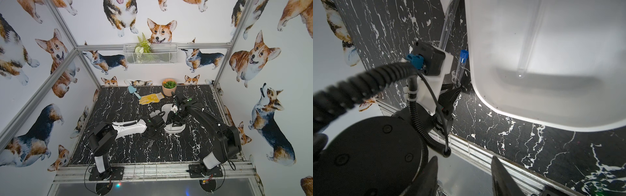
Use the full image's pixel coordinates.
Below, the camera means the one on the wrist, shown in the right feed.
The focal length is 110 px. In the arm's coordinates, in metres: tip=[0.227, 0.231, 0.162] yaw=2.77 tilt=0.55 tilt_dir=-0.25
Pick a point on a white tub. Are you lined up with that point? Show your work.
White tub: at (481, 95)
Going straight down, the gripper lands at: (496, 108)
Error right in the image: about -0.025 m
Error up in the image: about 0.014 m
Image right, in the arm's axes = (cos(yaw), sin(yaw)) = (cos(2.77), sin(2.77)) = (-0.932, 0.363)
Image up, in the arm's axes = (-sin(yaw), cos(yaw)) = (-0.363, -0.932)
Move = error right * image right + error up * image up = -0.025 * (-0.932, 0.363) + 0.014 * (-0.363, -0.932) = (0.018, -0.022) m
Target = tip + move = (0.227, 0.231) + (0.018, -0.022) = (0.245, 0.209) m
Length of the move = sqrt(0.018^2 + (-0.022)^2) = 0.028 m
Lined up (within 0.02 m)? 0.028 >= 0.02, so no
